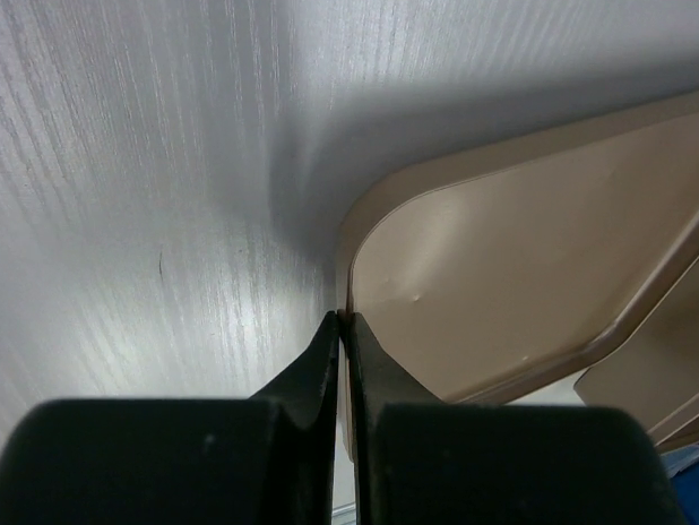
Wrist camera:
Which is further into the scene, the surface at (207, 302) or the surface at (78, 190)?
The surface at (207, 302).
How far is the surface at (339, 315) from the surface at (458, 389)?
14.4cm.
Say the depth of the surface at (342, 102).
11.5cm.
